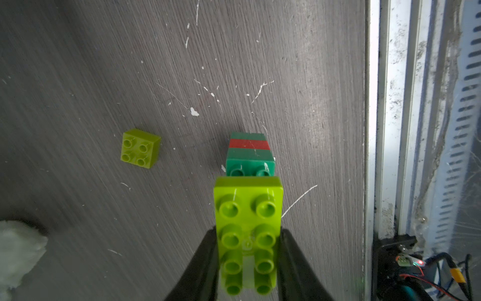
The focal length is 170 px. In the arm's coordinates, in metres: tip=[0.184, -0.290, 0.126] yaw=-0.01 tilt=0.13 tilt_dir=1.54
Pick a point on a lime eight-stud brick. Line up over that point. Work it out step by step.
Lime eight-stud brick: pixel (248, 234)
Spot straight below the gripper: (245, 240)
Gap right in the image ≈ 0.002 m
Gap up in the image ≈ 0.018 m
Image right, in the arm's axes = (cos(yaw), sin(yaw)) = (cos(-0.01), sin(-0.01)) = (1.000, -0.010)
Image up, in the arm's axes = (-sin(yaw), cos(yaw)) = (0.010, 1.000)
Move = gap right × image right + gap up × image up = 0.002 × (1.000, -0.010) + 0.018 × (0.010, 1.000) = (0.002, 0.018) m
New position = tip + move = (0.184, -0.290) + (0.002, 0.018) = (0.186, -0.272) m
Distance to move = √(0.002² + 0.018²) = 0.018 m
Lined up already (within 0.02 m)? 0.018 < 0.02, so yes
